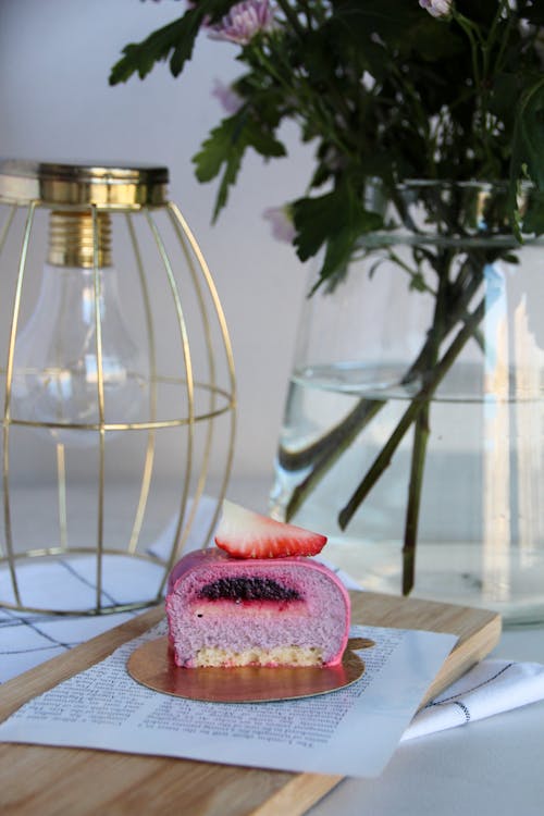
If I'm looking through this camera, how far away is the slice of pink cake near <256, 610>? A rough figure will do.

0.76 m.

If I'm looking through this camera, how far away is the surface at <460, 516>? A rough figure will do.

0.85 m.

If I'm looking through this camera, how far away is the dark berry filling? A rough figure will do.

0.76 m.

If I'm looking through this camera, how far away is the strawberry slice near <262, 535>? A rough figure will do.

0.75 m.

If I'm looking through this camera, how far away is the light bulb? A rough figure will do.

0.87 m.

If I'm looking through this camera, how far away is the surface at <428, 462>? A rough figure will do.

0.85 m.

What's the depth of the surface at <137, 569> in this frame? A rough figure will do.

0.94 m.

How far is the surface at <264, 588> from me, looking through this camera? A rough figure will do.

0.76 m.

